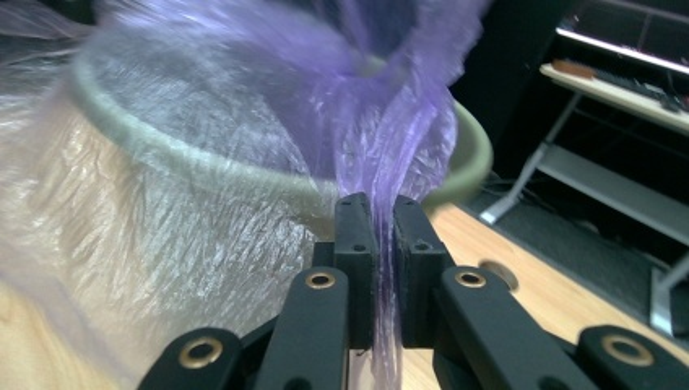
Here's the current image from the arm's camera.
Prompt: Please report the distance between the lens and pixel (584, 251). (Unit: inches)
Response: It's roughly 68 in from the lens.

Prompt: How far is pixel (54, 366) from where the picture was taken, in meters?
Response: It's about 0.23 m away.

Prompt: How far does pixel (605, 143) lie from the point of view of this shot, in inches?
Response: It's 67 in away.

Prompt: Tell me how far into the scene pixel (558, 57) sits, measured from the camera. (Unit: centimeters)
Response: Approximately 152 cm.

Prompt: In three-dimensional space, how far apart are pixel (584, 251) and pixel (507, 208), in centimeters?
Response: The distance is about 40 cm.

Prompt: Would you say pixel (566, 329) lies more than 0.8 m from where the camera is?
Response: No.

